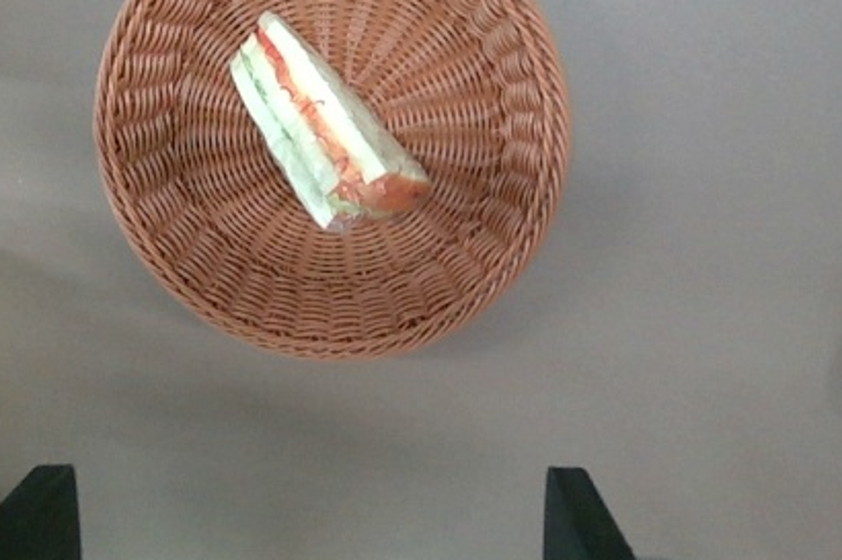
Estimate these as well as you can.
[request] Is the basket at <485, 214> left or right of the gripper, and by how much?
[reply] Right by 8.6 cm.
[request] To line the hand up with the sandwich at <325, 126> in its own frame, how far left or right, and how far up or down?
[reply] Left by 1.5 cm / up by 5.9 cm.
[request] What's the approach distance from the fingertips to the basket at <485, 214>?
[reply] Roughly 37.0 cm.
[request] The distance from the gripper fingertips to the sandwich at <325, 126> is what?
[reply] Roughly 29.5 cm.
